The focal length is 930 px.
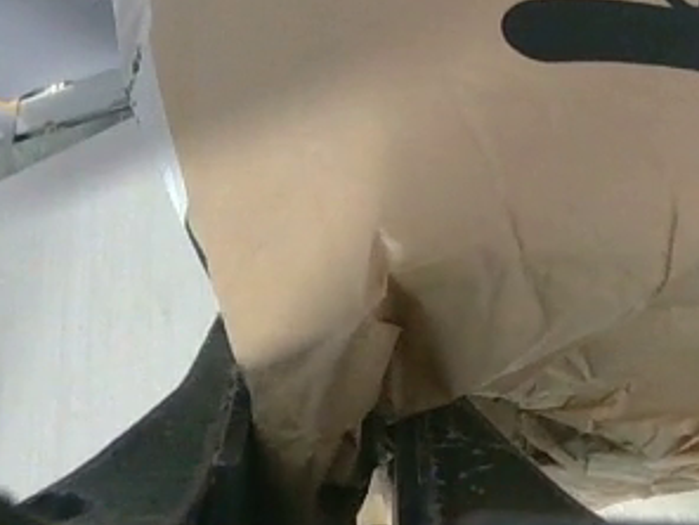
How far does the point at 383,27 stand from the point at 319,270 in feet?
0.105

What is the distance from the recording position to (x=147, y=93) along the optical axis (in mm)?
134

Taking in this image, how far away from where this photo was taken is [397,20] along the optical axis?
114 mm

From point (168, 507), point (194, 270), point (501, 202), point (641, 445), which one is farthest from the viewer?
point (194, 270)

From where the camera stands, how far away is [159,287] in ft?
0.984

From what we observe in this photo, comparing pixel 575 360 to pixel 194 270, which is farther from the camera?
pixel 194 270

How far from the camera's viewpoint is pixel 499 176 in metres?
0.103

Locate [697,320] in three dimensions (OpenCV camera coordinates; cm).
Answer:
(4.2, 0.7, 11.0)

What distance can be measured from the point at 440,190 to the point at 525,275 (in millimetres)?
13

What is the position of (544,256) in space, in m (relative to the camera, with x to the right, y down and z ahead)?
(0.021, -0.001, 0.100)

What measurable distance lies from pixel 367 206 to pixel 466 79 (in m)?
0.020

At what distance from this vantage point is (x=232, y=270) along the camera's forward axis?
0.115 meters

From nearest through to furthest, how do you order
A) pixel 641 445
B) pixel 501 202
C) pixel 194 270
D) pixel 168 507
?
pixel 168 507 → pixel 501 202 → pixel 641 445 → pixel 194 270

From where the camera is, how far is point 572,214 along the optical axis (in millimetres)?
101

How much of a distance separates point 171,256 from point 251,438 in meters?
0.200

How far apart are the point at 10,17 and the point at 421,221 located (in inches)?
15.83

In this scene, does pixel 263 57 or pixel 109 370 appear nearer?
pixel 263 57

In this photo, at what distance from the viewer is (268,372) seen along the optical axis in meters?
0.108

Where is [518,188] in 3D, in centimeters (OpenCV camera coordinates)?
(1.9, -0.8, 10.2)

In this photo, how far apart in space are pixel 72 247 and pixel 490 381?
0.846 feet

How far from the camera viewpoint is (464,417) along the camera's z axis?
0.111m

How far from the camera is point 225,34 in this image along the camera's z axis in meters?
0.125
